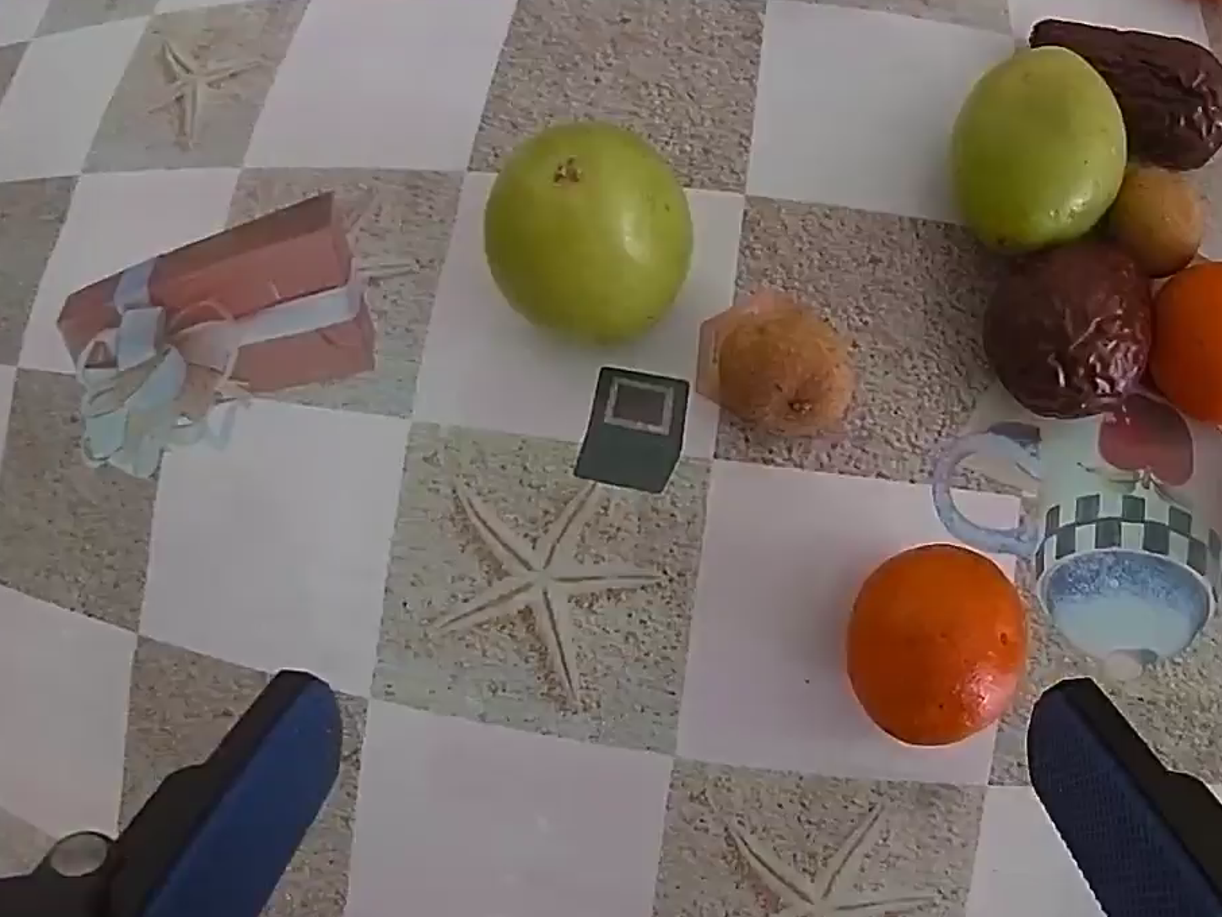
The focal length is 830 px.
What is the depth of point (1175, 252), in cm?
15.6
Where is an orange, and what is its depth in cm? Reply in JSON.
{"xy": [936, 639], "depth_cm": 13.0}
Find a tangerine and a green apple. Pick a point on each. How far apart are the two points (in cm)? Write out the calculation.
Tangerine: pixel (1221, 335), depth: about 14.3 cm
Green apple: pixel (584, 213), depth: about 13.3 cm
Gap in the image plane: about 12.8 cm
Depth gap = 14.3 - 13.3 = 1.0 cm
Distance = sqrt(gap in the image plane^2 + depth gap^2) = sqrt(12.8^2 + 1.0^2) = 12.8 cm
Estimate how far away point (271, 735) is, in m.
0.086
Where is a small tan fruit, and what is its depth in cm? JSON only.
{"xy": [1153, 219], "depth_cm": 15.5}
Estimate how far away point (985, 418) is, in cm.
16.9
